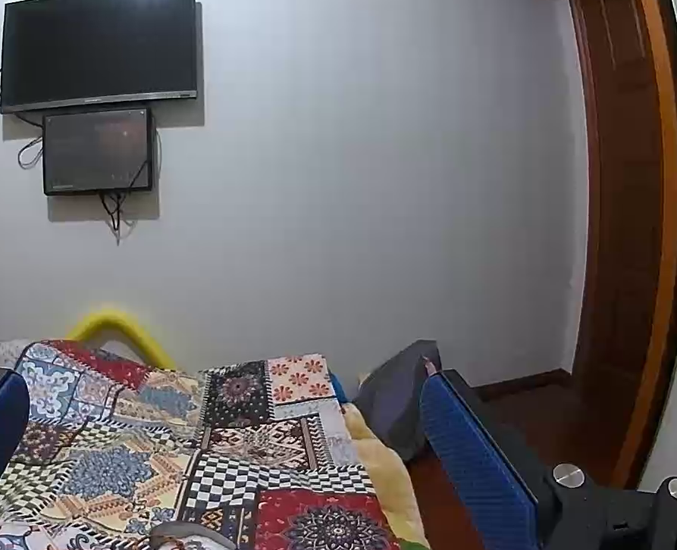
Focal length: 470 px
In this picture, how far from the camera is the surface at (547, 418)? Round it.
6 feet
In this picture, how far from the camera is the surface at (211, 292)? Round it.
5 feet
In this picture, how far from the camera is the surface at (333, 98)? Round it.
5 feet
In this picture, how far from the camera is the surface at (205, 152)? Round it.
5 feet
